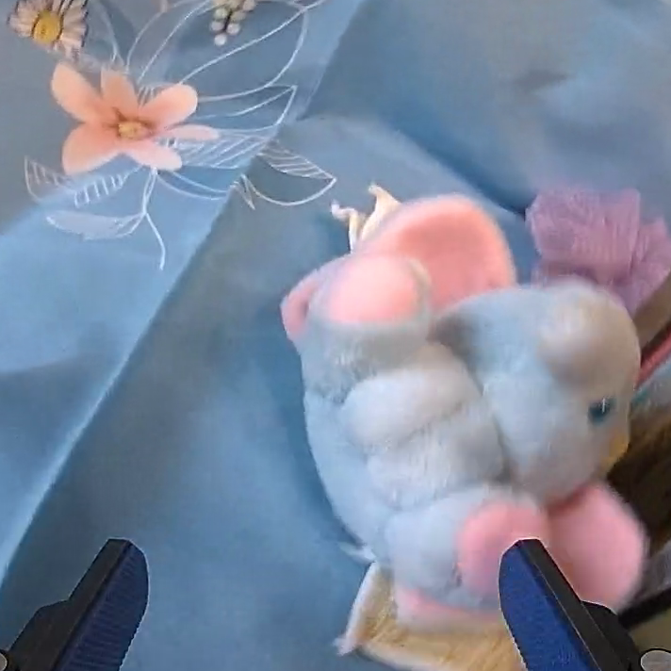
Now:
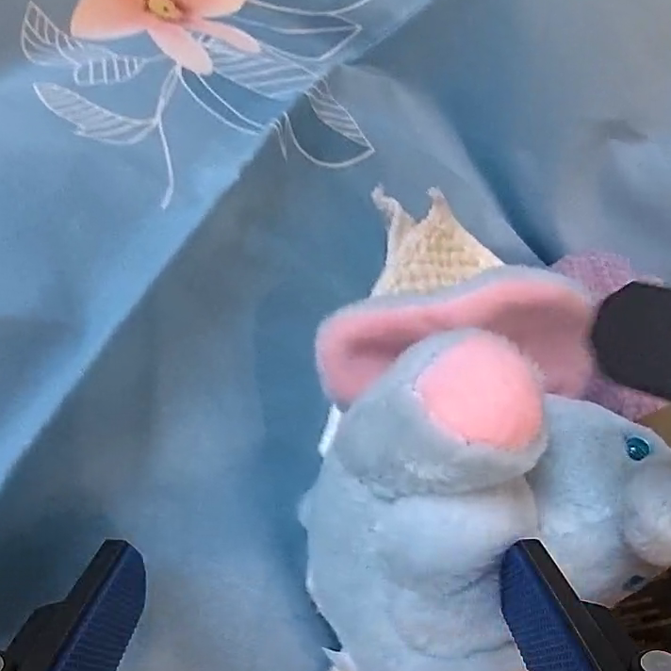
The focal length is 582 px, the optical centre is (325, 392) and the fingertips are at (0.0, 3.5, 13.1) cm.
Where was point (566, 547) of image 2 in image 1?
[507, 399]
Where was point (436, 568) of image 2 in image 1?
[383, 433]
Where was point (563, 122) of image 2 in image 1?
[485, 92]
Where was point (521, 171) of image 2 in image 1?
[473, 147]
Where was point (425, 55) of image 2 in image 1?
[356, 87]
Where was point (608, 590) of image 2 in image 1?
[567, 430]
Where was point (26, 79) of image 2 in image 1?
[40, 215]
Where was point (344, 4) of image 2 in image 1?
[275, 73]
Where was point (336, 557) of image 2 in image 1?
[330, 465]
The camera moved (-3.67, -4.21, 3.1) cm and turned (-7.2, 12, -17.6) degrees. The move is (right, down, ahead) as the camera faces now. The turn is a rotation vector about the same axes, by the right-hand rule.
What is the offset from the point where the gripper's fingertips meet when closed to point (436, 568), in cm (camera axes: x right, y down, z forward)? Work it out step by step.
In image 1: (383, 433)
Lens distortion: small
Corrected for the turn = (383, 433) rotated by (7.2, -12, 17.6) degrees = (258, 358)
Parallax in y = 358 − 568 = -210 px
Pixels from centre = 358 − 392 = -34 px
Depth = (focal length × move down − pixels from centre × move ahead) / parallax = (582 × (-4.21) − (-34) × 3.1) / (-210) = (-2450.22 − (-105.4)) / (-210) = -2344.82 / (-210) = 11.2 cm
Right of the camera ≈ 2.2 cm
Down from the camera ≈ 3.5 cm
From the fingertips = (right, down, depth) − fingertips = (2.2, 3.5, 11.2) − (0.0, 3.5, 13.1) = (2.2, 0.0, -1.9) cm
Between the fingers? maybe
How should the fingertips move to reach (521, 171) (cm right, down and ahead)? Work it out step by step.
In image 1: (473, 147)
Lens distortion: significant, but it mostly cancels in the depth
Corrected for the turn = (473, 147) rotated by (7.2, -12, 17.6) degrees = (433, 110)
Parallax in x = 433 − 521 = -88 px
Pixels from centre = 433 − 325 = 108 px
Depth = (focal length × move right − pixels from centre × move ahead) / parallax = (582 × (-3.67) − 108 × 3.1) / (-88) = (-2135.94 − 334.8) / (-88) = -2470.74 / (-88) = 28.1 cm
Right of the camera ≈ 10.5 cm
Down from the camera ≈ -11.8 cm
From the fingertips = (right, down, depth) − fingertips = (10.5, -11.8, 28.1) − (0.0, 3.5, 13.1) = (10.5, -15.3, 15.0) cm
Between the fingers? no
